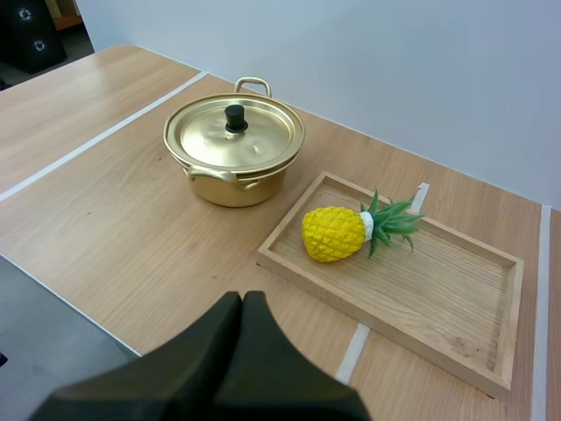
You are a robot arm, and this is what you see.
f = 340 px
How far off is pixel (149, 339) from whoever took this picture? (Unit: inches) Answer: About 12.6 in.
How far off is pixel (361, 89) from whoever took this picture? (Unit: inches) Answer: About 20.5 in.
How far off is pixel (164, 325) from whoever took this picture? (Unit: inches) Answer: About 13.0 in.
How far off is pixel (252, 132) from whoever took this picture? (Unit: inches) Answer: About 16.3 in.
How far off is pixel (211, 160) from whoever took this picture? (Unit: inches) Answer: About 15.0 in.
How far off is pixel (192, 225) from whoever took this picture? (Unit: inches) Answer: About 16.2 in.
